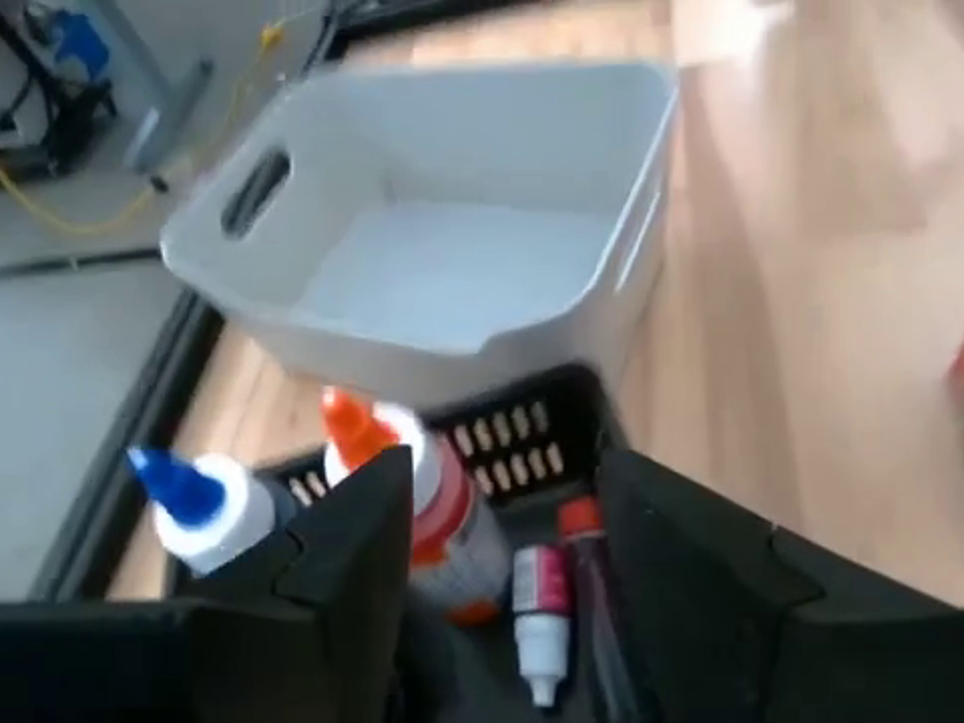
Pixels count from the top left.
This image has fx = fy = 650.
> The orange-capped bottle at (452,527) is fixed in place. Closer to the camera or farther from it: which way does the pale bin at (446,302) have to go to reach it?
closer
> The black bin at (505,434) won't move. To reach it, does the pale bin at (446,302) go up or down in the image?
down
> In this photo, with respect to the red-capped tube at (547,591), does the blue-capped bottle at (205,501) appear left or right?
left
